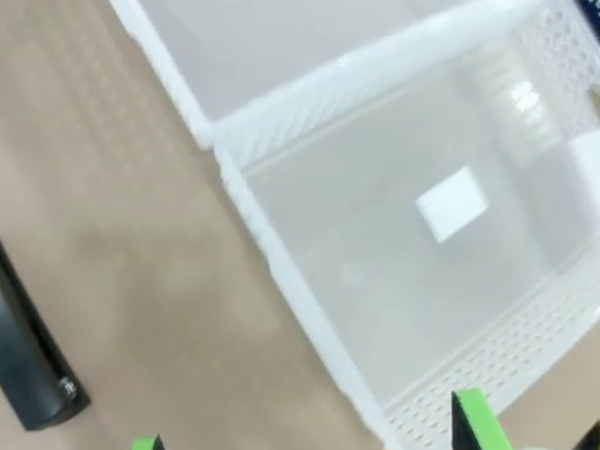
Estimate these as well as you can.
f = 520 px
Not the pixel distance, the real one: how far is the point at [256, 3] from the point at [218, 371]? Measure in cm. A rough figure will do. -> 25 centimeters
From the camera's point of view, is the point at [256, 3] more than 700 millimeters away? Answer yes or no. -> no
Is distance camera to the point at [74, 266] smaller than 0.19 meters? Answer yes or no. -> no
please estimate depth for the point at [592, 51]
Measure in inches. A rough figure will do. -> 13 inches or so.
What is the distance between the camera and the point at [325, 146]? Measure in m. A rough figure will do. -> 0.35 meters.
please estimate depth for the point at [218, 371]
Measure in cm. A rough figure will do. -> About 31 centimeters.
